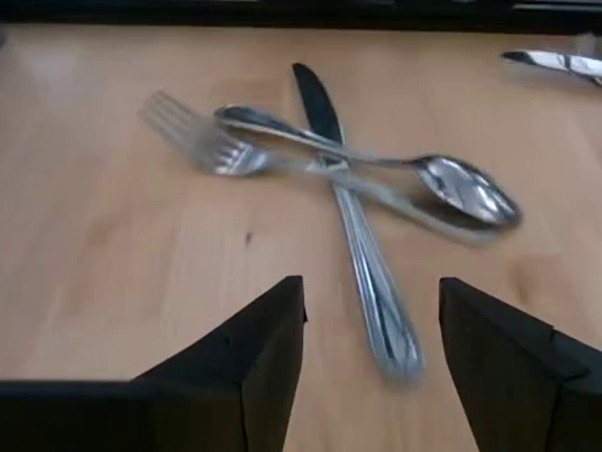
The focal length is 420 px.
The distance separating the fork located at [200, 137] from the fingertips is 17.4 cm.
Distance from the fingertips to the knife located at [357, 230]: 9.8 cm.
The left/right gap between the gripper fingers and the spoon located at [461, 188] measures 5.3 cm right.
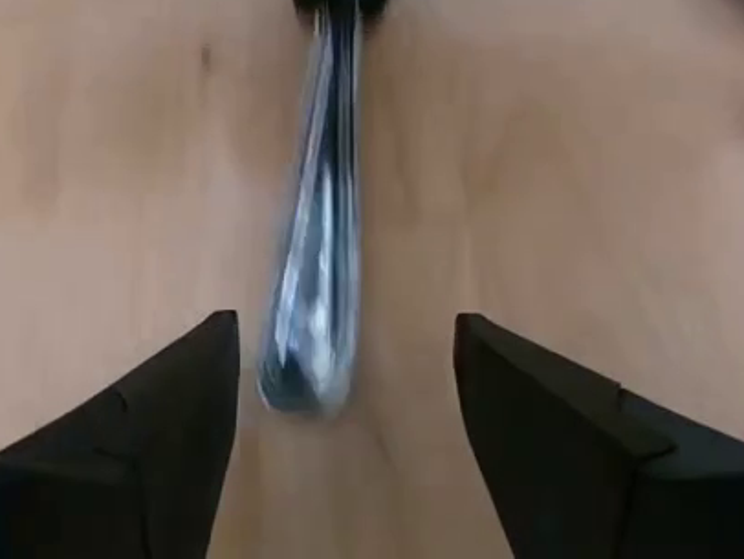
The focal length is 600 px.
The distance separating the slim utensil handle located at [317, 248] from the fingertips is 2.3 cm.
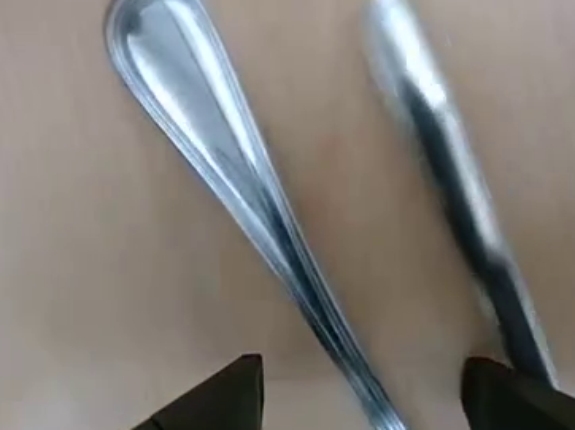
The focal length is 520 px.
The distance separating the spoon located at [270, 248] from the fingertips is 3.3 cm.
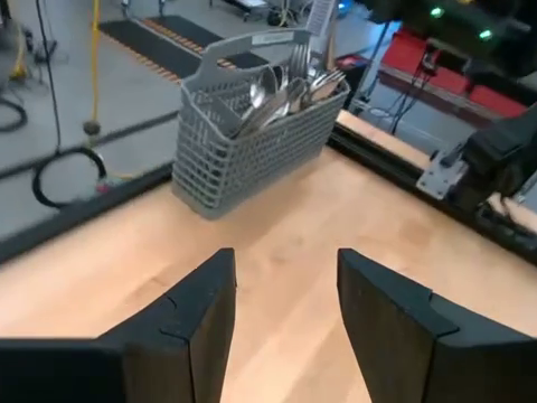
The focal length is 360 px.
The distance separating the black frame rail located at [28, 246] from the fingertips is 37.6 cm.
